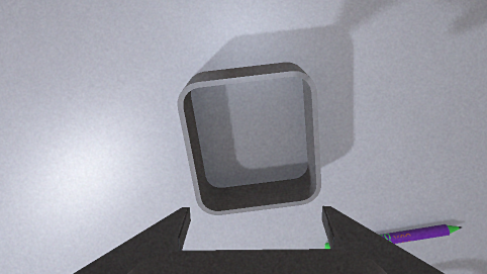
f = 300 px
Q1. Is the gripper going to be short of the pen even after moving 20 cm in the direction it points?
A1. No

Q2. What distance lies between the tray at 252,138 and the tips of the gripper, in cm? No need to be exact.
A2. 10 cm

Q3. What is the lateral distance, with direction, from the gripper tips to the pen, in cm? No need to be exact.
A3. Right: 14 cm

Q4. I need the distance between the fingertips and the spot at 359,220. Report lengths in cm. No need to be exact.
A4. 16 cm

